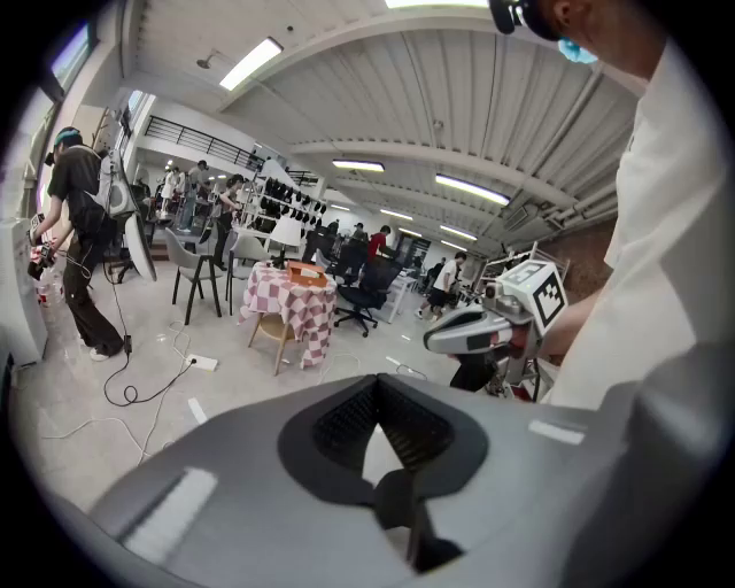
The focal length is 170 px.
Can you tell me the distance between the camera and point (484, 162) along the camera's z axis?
181.7 centimetres

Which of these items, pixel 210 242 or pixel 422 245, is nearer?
pixel 210 242

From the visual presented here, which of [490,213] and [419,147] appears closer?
[419,147]

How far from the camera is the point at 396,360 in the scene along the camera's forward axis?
73.63 inches

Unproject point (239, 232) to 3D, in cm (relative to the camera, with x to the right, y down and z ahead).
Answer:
(-195.4, -89.8, 216.2)

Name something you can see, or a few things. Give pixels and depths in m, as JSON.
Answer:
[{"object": "orange box", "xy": [304, 272], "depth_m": 1.098}]

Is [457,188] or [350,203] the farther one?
[350,203]

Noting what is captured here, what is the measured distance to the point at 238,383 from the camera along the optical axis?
0.906m

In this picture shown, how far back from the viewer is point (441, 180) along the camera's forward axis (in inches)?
93.50

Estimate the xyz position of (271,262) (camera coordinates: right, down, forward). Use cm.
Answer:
(-71.8, -21.9, 115.8)

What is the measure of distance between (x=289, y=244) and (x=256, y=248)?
1097 mm

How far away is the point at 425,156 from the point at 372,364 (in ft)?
9.608

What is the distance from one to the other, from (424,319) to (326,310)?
9.692 feet

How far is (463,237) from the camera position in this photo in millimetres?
4778

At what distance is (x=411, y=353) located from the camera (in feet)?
6.980

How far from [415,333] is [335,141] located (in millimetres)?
3930

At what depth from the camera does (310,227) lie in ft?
14.559

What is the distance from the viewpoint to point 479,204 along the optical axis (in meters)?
3.243
